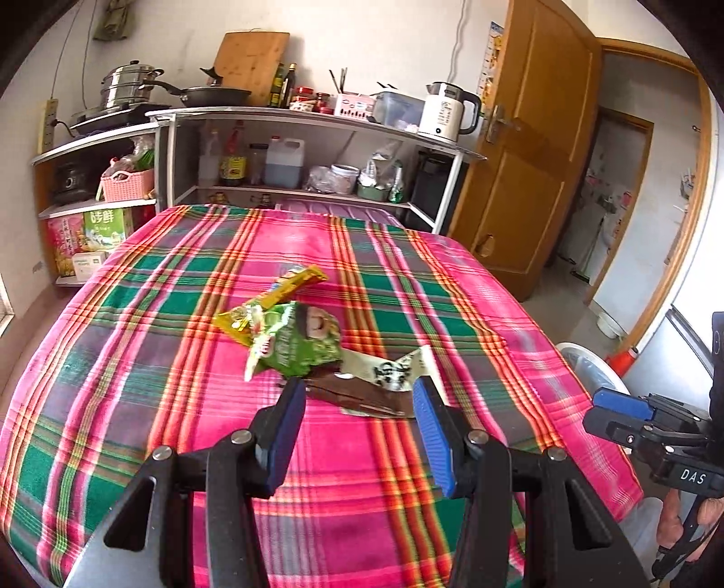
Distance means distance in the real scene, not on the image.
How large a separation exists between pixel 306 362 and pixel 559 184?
159.8cm

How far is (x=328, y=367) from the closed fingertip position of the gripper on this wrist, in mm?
67

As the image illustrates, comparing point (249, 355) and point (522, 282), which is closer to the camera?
point (249, 355)

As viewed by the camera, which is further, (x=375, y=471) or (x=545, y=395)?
(x=545, y=395)

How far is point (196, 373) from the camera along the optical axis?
0.172 meters

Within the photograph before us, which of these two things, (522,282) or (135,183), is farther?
(522,282)

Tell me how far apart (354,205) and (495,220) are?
0.673 meters

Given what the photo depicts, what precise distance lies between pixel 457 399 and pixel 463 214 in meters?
1.081

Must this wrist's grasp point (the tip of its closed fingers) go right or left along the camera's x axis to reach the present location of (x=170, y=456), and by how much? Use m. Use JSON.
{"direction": "left", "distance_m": 0.056}

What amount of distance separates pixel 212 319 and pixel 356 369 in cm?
13.2

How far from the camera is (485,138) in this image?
2.900ft

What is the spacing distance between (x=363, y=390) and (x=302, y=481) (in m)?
0.073

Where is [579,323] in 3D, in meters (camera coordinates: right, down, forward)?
(1.689, 0.095, 1.625)

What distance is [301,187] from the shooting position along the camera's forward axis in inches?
43.61

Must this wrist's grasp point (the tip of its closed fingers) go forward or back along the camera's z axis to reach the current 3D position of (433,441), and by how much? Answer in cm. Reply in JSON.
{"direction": "back", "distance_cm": 4.6}

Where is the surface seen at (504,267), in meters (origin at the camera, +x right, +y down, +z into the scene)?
(0.797, -0.234, 1.353)

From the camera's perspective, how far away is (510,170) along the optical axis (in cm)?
99.5

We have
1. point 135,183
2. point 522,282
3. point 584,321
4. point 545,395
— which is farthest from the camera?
point 584,321

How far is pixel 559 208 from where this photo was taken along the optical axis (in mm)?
1189

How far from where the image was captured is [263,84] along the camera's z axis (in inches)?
32.02

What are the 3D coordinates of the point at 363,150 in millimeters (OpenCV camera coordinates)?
(27, -771, 1179)

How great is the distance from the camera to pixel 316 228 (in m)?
0.433

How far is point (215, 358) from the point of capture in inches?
7.45

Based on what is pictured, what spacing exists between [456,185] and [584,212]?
2.591 m

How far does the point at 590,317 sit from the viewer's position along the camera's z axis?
5.929 ft

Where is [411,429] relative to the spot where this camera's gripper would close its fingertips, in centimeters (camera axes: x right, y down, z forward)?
(3.7, 4.7, 4.7)

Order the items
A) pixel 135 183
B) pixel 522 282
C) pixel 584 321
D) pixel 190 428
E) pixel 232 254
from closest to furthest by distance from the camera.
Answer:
1. pixel 190 428
2. pixel 232 254
3. pixel 135 183
4. pixel 522 282
5. pixel 584 321
